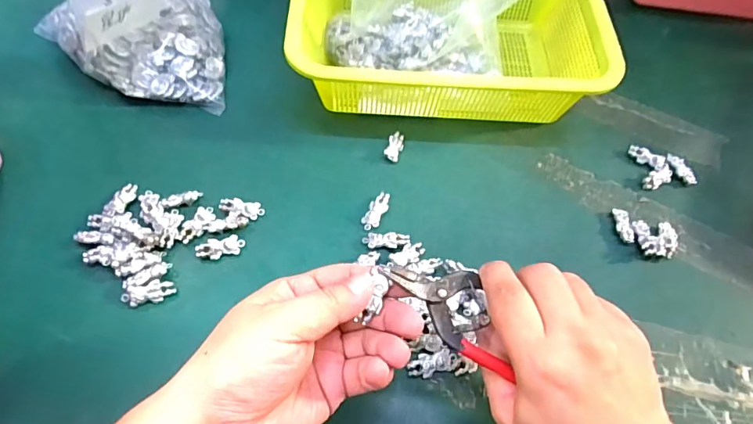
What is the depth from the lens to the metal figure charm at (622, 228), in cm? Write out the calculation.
Edge pixels: (618, 208), (628, 243)
Actual size parallel to the image plane ~ 2.9 cm
Size in the image = sqrt((628 - 618)**2 + (243 - 208)**2) = 36 px
Focal length ~ 460 px
Depth = focal length * actual size / size in the image = 460 * 2.9 / 36 = 37.1 cm
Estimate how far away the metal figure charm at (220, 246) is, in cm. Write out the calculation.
Edge pixels: (195, 252), (246, 243)
Actual size parallel to the image plane ~ 3.8 cm
Size in the image = sqrt((246 - 195)**2 + (252 - 243)**2) = 52 px
Depth = focal length * actual size / size in the image = 460 * 3.8 / 52 = 33.6 cm
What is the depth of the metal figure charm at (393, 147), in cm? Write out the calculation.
Edge pixels: (400, 132), (389, 161)
Actual size parallel to the image plane ~ 2.7 cm
Size in the image = sqrt((400 - 389)**2 + (161 - 132)**2) = 31 px
Depth = focal length * actual size / size in the image = 460 * 2.7 / 31 = 40.1 cm
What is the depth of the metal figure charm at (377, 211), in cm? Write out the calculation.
Edge pixels: (387, 193), (365, 230)
Actual size parallel to the image plane ~ 3.4 cm
Size in the image = sqrt((387 - 365)**2 + (230 - 193)**2) = 43 px
Depth = focal length * actual size / size in the image = 460 * 3.4 / 43 = 36.4 cm
